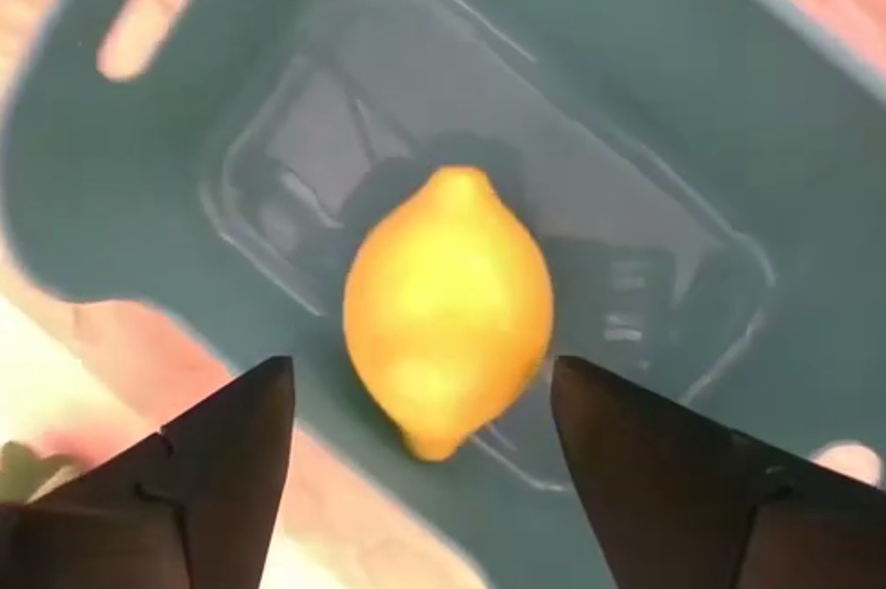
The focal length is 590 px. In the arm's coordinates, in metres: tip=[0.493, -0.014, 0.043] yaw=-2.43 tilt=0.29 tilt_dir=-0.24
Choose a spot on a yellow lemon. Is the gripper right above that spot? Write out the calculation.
Yellow lemon: at (449, 313)
Going straight down, the gripper lands at: (433, 376)
Error right in the picture ~ 0.003 m
Error up in the picture ~ 0.013 m
Picture right, in the arm's axes = (cos(yaw), sin(yaw)) = (cos(-2.43), sin(-2.43)) = (-0.757, -0.653)
Picture up, in the arm's axes = (-sin(yaw), cos(yaw)) = (0.653, -0.757)
Move = error right * picture right + error up * picture up = 0.003 * (-0.757, -0.653) + 0.013 * (0.653, -0.757) = (0.006, -0.012) m
New position = tip + move = (0.493, -0.014) + (0.006, -0.012) = (0.499, -0.026) m
Distance to move = sqrt(0.006**2 + (-0.012)**2) = 0.013 m
Lined up (within 0.02 m)? 0.013 < 0.02, so yes
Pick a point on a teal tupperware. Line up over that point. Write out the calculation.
Teal tupperware: at (718, 170)
Going straight down, the gripper lands at: (433, 376)
Error right in the picture ~ 0.063 m
Error up in the picture ~ 0.042 m
Picture right, in the arm's axes = (cos(yaw), sin(yaw)) = (cos(-2.43), sin(-2.43)) = (-0.757, -0.653)
Picture up, in the arm's axes = (-sin(yaw), cos(yaw)) = (0.653, -0.757)
Move = error right * picture right + error up * picture up = 0.063 * (-0.757, -0.653) + 0.042 * (0.653, -0.757) = (-0.020, -0.073) m
New position = tip + move = (0.493, -0.014) + (-0.020, -0.073) = (0.473, -0.087) m
Distance to move = sqrt((-0.020)**2 + (-0.073)**2) = 0.076 m
Lined up before the move (within 0.02 m)? 0.076 >= 0.02, so no
